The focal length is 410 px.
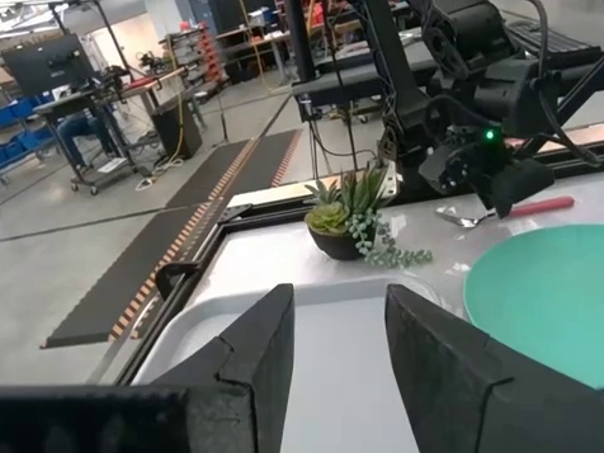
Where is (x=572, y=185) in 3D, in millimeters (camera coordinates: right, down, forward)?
(563, -84, 847)

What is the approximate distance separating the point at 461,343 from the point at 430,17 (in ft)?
1.708

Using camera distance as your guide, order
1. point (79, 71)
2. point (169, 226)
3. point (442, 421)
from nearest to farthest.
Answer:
point (442, 421) < point (169, 226) < point (79, 71)

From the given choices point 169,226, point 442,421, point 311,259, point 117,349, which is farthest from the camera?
point 169,226

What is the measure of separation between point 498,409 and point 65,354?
2.983 m

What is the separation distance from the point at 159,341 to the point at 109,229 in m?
3.966

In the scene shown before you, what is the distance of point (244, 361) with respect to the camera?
0.065 metres

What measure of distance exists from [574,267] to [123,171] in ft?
19.162

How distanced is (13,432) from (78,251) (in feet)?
14.581

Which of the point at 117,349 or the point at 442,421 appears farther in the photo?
the point at 117,349

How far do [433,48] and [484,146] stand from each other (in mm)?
136

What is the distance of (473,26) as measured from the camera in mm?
467

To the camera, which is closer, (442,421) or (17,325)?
(442,421)

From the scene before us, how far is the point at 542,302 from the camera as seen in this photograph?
55.4cm

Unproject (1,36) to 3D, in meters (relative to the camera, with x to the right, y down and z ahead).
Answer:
(-4.045, -2.563, 5.499)

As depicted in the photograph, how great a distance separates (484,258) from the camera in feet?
2.112

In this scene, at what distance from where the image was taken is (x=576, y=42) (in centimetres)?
169.2

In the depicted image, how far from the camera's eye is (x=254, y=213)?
1.095 meters

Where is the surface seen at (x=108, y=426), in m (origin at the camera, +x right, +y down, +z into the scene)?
(-0.017, 0.018, 0.036)

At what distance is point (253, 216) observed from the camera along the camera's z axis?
108.4 centimetres

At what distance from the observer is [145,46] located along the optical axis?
5.959 metres

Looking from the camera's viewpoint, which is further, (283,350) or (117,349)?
(117,349)

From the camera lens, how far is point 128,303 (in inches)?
111.12
